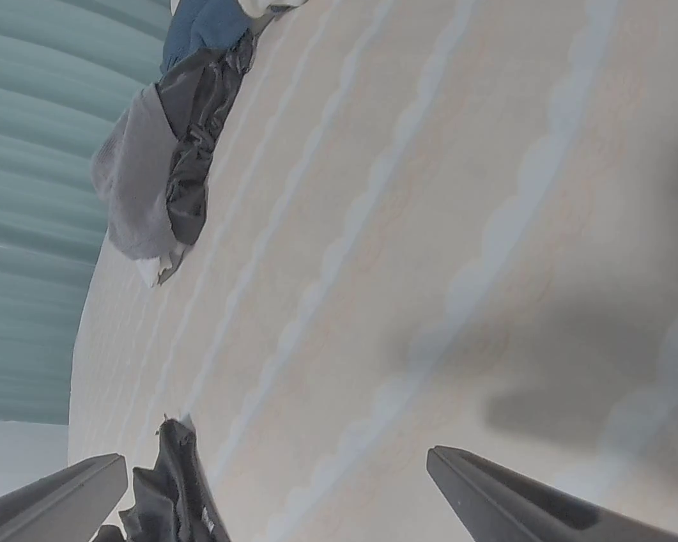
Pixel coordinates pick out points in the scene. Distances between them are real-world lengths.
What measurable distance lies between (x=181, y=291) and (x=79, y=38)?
1418mm

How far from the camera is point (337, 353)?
17.2 cm

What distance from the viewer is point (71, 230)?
1.318 m

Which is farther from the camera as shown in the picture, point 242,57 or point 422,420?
point 242,57

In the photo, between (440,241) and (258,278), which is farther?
(258,278)

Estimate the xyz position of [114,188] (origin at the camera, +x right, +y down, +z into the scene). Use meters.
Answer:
(-0.238, -0.094, 0.302)

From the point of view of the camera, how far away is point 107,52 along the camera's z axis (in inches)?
40.21

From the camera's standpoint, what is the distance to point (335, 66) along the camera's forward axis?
0.765 ft

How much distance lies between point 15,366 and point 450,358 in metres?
2.580

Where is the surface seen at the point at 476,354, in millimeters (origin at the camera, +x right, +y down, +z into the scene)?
(53, 31, 124)

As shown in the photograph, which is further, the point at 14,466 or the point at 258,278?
the point at 14,466

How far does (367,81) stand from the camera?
0.204 metres

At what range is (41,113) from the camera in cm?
97.8

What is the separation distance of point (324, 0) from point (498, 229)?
0.289 m

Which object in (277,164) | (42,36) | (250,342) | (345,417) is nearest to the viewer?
(345,417)

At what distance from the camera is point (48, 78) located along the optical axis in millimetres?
928

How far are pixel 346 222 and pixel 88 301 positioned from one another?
1470mm

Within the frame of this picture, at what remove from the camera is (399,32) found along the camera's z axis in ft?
0.628

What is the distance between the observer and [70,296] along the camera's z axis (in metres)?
1.487

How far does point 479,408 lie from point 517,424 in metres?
0.015

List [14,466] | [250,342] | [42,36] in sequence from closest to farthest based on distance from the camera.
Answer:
[250,342] → [42,36] → [14,466]

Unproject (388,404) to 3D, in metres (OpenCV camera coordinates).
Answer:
(0.023, 0.059, 0.144)

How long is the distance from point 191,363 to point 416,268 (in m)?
0.238
